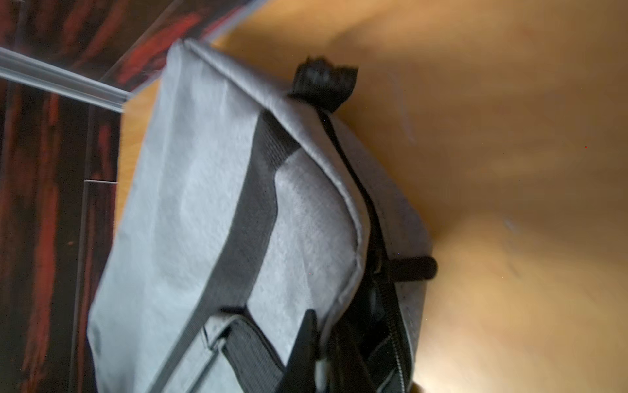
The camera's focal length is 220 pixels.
Operator: Say the depth of the point at (217, 207). In cm, please. Return JSON.
Robot: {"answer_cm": 17.2}
Operator: which one closer to camera, the point at (95, 214) or the point at (437, 96)? Return JSON.
Robot: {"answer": "point at (437, 96)"}
Operator: Is it the case that the point at (534, 232) is closer to the camera than the point at (123, 286)? Return JSON.
Robot: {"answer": true}
Operator: How far back from the lens is the point at (237, 130), in cm? Return JSON.
Robot: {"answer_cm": 15.6}
Operator: the depth at the point at (229, 316), in cm? Return JSON.
Robot: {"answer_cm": 17.1}
